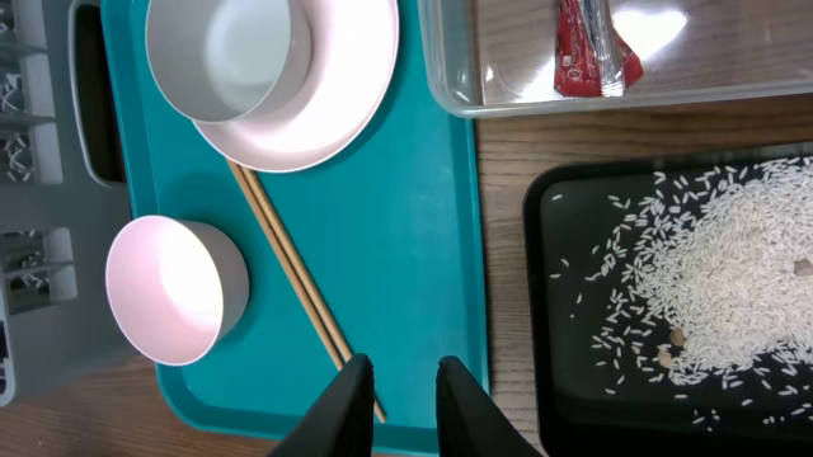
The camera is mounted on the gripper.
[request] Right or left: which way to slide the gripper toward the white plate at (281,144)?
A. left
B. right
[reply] A
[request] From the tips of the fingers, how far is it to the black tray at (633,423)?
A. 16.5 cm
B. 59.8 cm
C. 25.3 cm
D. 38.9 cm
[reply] C
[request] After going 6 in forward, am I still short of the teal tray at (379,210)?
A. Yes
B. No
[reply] A
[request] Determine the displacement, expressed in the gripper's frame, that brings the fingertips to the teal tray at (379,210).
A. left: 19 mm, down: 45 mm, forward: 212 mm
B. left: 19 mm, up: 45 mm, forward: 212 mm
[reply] A
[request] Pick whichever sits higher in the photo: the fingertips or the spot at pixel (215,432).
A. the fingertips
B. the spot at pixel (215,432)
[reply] A
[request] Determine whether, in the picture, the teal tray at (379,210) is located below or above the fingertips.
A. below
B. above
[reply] B
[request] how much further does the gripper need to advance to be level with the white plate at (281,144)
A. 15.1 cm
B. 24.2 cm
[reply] B
